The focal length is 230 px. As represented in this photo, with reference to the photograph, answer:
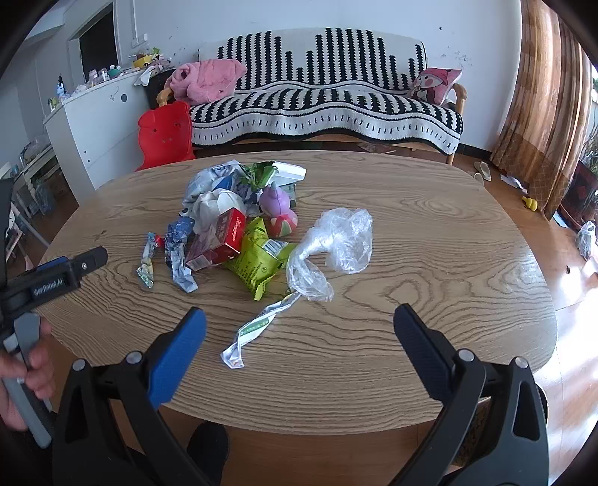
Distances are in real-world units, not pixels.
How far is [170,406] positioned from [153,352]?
18.0 centimetres

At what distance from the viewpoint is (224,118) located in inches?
37.47

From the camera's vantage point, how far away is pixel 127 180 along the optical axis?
52.9cm

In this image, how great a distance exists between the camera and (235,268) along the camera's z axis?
10.09 inches

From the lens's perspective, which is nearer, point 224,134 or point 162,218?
point 162,218

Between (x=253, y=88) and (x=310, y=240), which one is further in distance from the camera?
(x=253, y=88)

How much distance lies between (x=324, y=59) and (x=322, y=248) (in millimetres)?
1489

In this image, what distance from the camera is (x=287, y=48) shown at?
3.583 feet

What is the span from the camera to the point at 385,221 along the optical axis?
13.31 inches

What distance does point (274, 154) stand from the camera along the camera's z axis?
52.0 centimetres

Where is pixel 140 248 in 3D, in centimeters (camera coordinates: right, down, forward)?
(-27.5, 0.6, 32.5)

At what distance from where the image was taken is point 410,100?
894 mm

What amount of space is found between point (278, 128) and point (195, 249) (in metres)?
0.845

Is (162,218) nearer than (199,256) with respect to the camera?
No

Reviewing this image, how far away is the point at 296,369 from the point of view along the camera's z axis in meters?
0.199

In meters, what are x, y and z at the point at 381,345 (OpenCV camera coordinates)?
(0.083, 0.104, 0.210)

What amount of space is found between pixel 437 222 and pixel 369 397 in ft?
0.958

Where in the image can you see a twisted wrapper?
(258,325)
